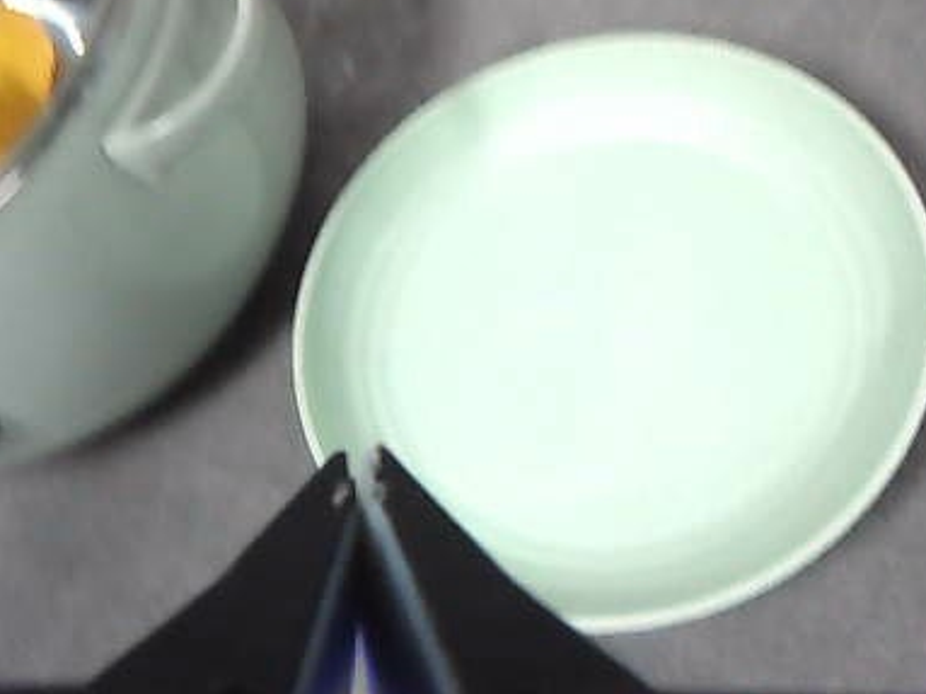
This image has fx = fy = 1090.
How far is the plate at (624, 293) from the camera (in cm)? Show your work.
True span: about 20.0 cm
Opposite edges: (378, 148), (888, 476)
Span in the image = sqrt((888 - 378)^2 + (476 - 148)^2) = 606 px
Depth = focal length * true span / span in the image = 1090 * 20.0 / 606 = 36.0 cm
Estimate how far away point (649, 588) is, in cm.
31.2
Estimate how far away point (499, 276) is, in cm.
38.5
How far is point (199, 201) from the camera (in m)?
0.355
